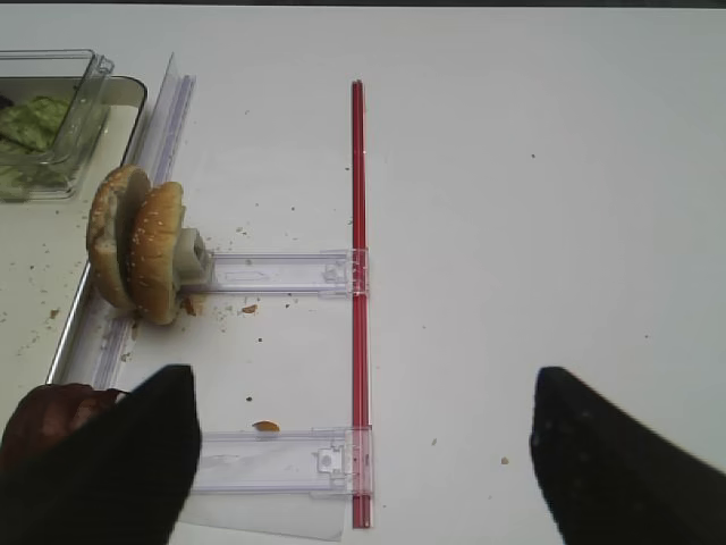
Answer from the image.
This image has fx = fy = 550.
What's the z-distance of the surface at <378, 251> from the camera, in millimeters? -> The distance from the camera to the surface at <378, 251> is 401 millimeters.
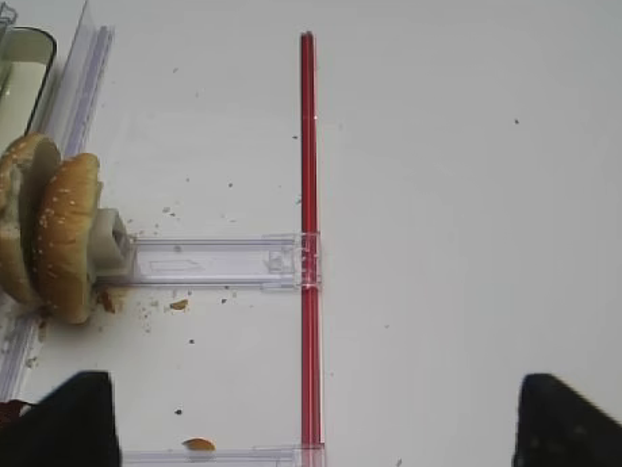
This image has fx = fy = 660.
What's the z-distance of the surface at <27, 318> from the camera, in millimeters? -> The distance from the camera to the surface at <27, 318> is 381 millimeters.
